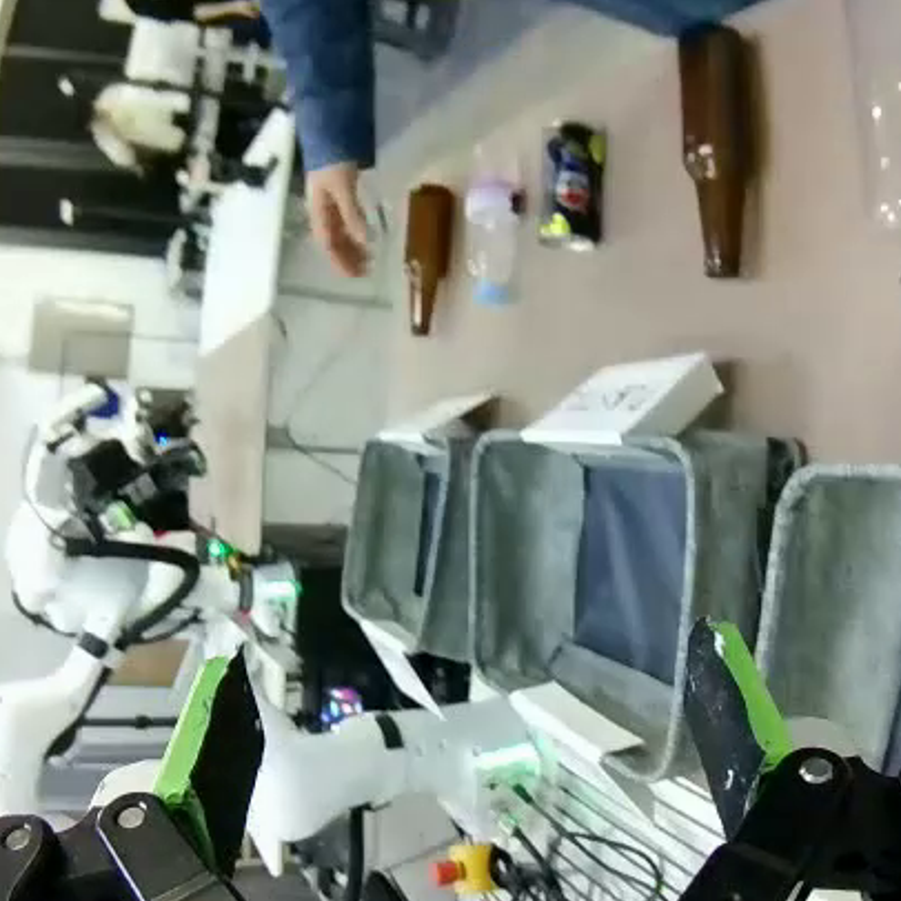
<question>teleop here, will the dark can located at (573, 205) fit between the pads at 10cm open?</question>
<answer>yes</answer>
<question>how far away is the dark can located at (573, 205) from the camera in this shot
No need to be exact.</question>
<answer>27in.</answer>
